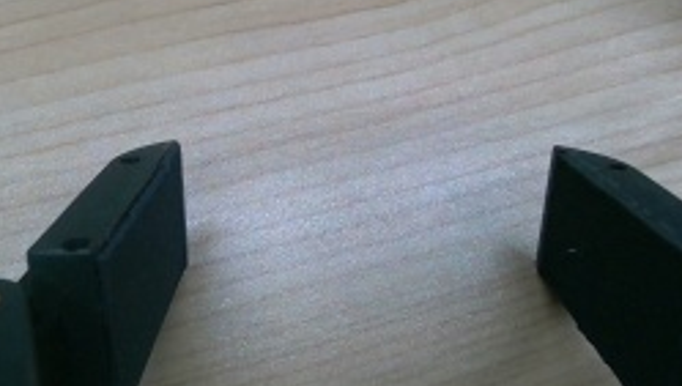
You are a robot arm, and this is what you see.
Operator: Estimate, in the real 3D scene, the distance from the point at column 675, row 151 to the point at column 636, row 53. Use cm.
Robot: 2.5 centimetres
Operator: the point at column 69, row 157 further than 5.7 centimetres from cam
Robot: yes
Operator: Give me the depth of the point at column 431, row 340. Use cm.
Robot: 10.4 centimetres
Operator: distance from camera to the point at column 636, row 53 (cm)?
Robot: 13.4 centimetres
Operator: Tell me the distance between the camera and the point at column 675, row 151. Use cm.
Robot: 12.3 centimetres
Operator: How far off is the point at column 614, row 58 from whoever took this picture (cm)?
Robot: 13.3 centimetres
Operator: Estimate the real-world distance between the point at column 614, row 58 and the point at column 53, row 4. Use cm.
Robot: 12.8 centimetres
